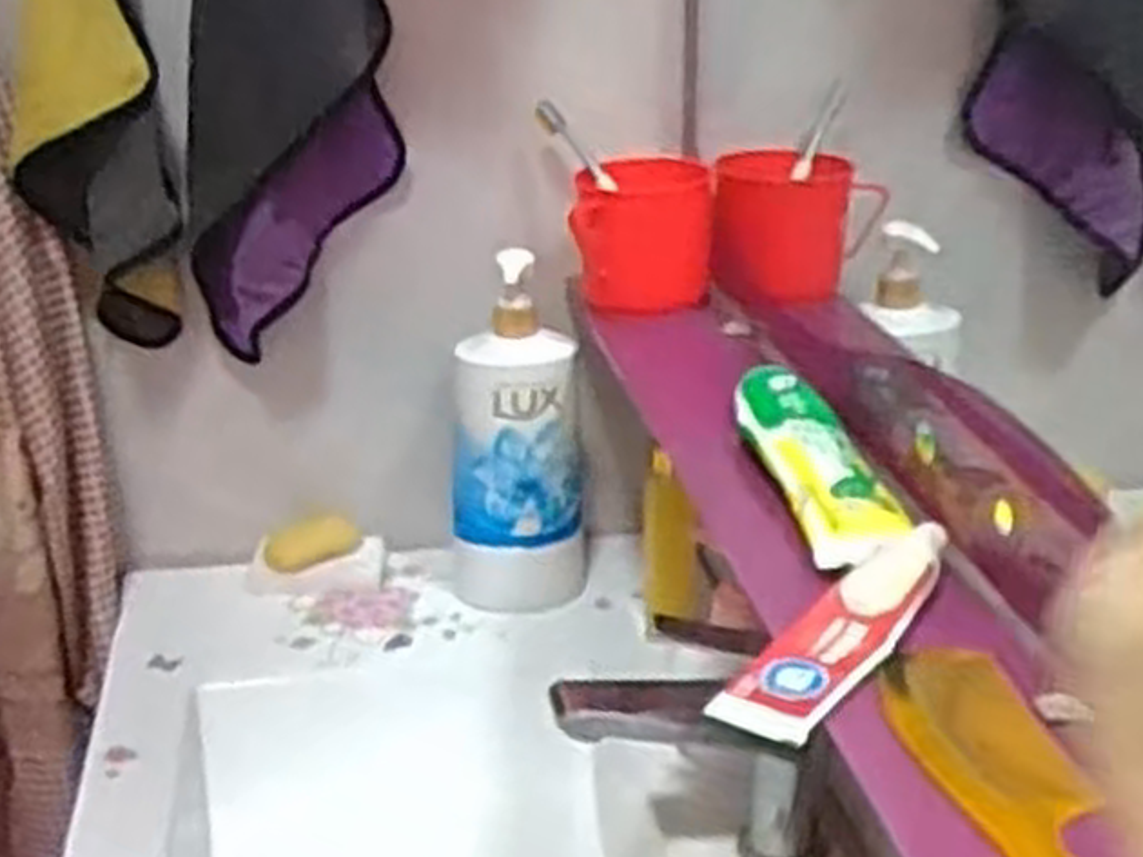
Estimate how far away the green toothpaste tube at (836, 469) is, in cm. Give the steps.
Edges: (753, 366), (870, 556)
Actual size: about 11.4 cm
Size in the image = sqrt((870 - 753)^2 + (556 - 366)^2) = 223 px
Focal length: about 1460 px
Distance from the camera = focal length * actual size / size in the image = 1460 * 11.4 / 223 = 74.6 cm
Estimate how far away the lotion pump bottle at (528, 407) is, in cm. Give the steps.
Edges: (519, 246), (519, 614)
Actual size: about 27.6 cm
Size in the image = 614 - 246 = 368 px
Distance from the camera = focal length * actual size / size in the image = 1460 * 27.6 / 368 = 109.5 cm
